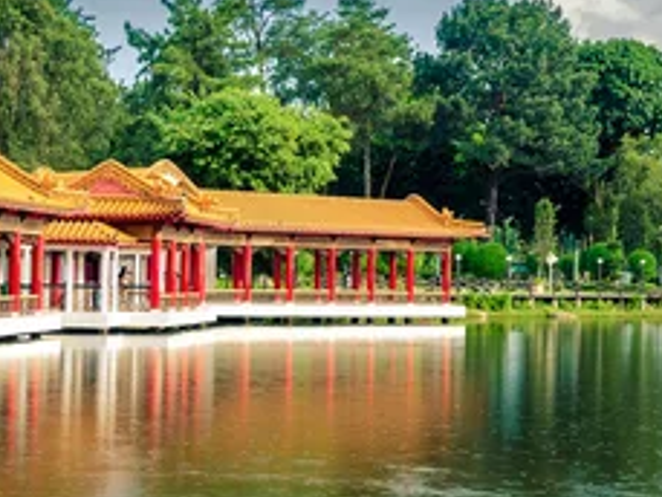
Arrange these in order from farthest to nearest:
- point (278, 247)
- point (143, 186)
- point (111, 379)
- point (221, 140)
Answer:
point (221, 140)
point (278, 247)
point (143, 186)
point (111, 379)

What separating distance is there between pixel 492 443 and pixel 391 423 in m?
2.79

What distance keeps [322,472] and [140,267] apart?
113 feet

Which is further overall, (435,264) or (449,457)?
(435,264)

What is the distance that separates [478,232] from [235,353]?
19.8 meters

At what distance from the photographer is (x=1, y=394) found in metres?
27.5

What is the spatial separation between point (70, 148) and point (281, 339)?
2701 centimetres

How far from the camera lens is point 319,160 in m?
71.6

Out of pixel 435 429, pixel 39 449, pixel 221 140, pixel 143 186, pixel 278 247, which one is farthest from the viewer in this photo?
pixel 221 140

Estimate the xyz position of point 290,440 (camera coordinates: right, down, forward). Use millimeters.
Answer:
(-550, 2601, 21996)

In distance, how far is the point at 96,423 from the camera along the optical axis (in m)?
23.4

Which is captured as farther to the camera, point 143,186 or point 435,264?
point 435,264

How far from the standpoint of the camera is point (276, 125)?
6782 centimetres

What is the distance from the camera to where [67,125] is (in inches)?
2956

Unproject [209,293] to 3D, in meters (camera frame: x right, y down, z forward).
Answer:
(-4.15, 1.52, 55.04)

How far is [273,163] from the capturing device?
67.5 meters

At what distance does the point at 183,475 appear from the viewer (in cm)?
1827

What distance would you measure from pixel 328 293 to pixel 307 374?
22.3 meters

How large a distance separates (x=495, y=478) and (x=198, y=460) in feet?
11.7

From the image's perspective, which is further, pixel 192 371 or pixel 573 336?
pixel 573 336

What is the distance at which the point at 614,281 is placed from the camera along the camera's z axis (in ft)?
247

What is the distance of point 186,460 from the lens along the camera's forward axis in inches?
767

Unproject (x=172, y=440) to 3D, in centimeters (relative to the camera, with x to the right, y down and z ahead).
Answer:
(-211, 254, 2148)
